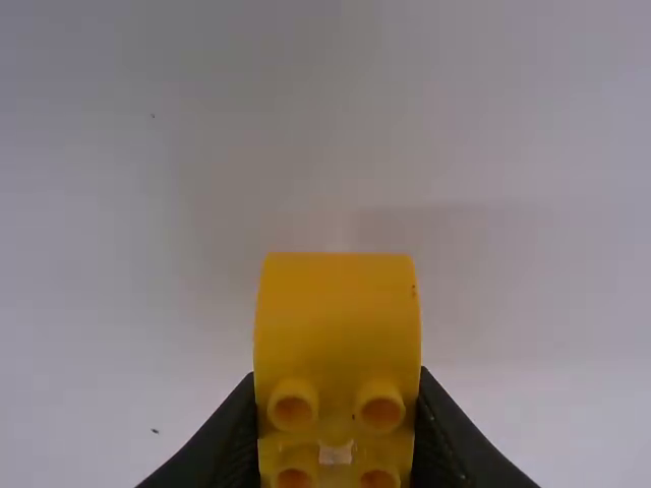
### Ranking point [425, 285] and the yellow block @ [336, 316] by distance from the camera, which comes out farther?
Point [425, 285].

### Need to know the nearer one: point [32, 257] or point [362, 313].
Point [362, 313].

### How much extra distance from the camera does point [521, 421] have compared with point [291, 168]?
6.6 cm.

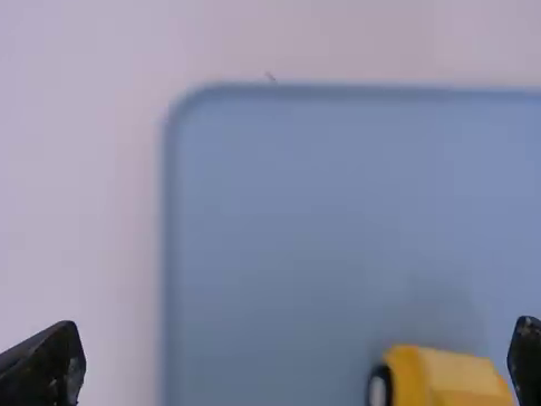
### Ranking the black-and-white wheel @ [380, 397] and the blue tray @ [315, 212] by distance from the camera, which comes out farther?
The blue tray.

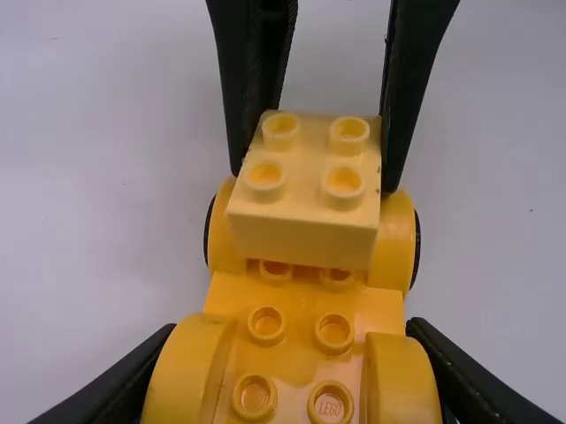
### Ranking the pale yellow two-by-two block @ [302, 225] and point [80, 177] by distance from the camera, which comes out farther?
Point [80, 177].

